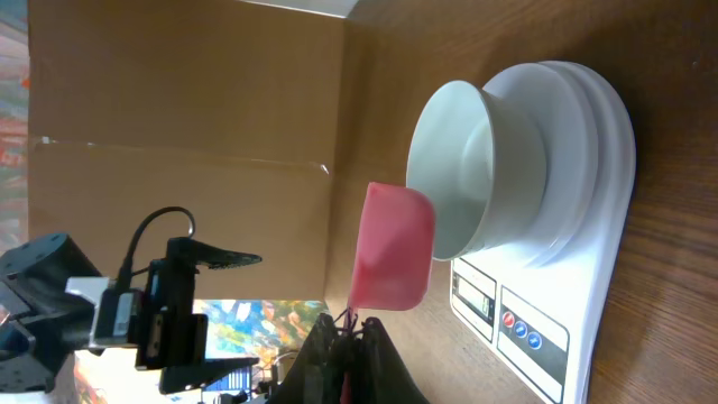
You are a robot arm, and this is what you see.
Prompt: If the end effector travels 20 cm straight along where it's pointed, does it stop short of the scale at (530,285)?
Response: no

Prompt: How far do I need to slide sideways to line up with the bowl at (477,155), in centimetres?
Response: I'd say 9.3 cm to the right.

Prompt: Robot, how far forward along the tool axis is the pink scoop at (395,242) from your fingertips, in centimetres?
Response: 1.8 cm.

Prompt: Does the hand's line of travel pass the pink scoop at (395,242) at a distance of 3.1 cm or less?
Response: yes

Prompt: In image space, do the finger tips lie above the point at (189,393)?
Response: Yes.

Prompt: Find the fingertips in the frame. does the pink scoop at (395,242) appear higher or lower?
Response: The pink scoop at (395,242) is higher in the frame.

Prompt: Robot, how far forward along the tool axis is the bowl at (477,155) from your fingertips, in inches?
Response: About 7.9 in along the axis.

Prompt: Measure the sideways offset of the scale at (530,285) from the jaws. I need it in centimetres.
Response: Roughly 11.8 cm to the right.

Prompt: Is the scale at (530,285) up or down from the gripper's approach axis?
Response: It's down.

